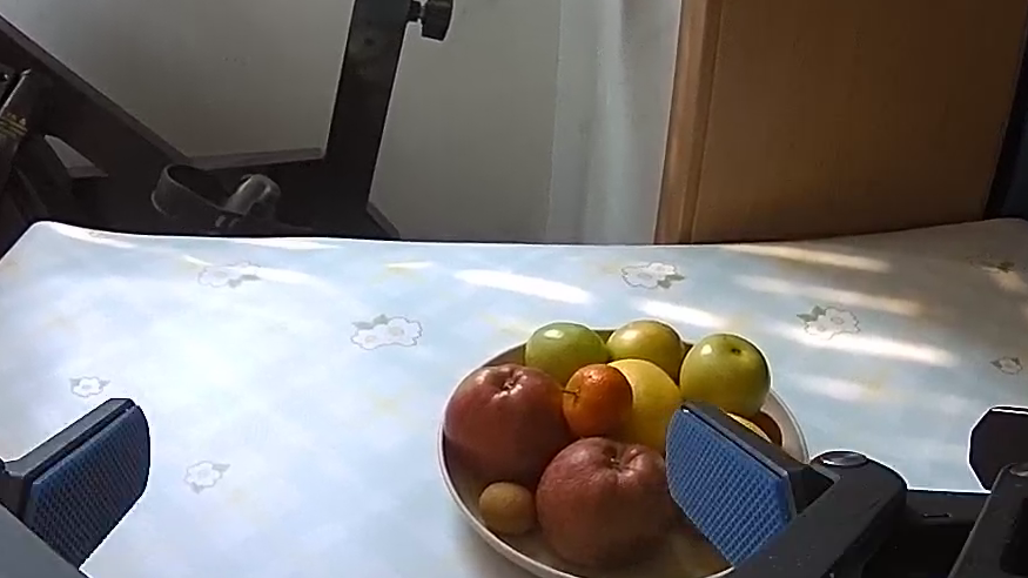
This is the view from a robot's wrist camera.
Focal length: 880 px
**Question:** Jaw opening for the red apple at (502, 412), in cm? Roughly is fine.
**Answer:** 6

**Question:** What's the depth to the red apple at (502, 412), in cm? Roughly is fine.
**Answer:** 40

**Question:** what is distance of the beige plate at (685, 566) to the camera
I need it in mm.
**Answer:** 373

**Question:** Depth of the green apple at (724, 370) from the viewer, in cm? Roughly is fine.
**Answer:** 41

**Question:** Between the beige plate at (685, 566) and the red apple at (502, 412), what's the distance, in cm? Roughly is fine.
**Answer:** 12

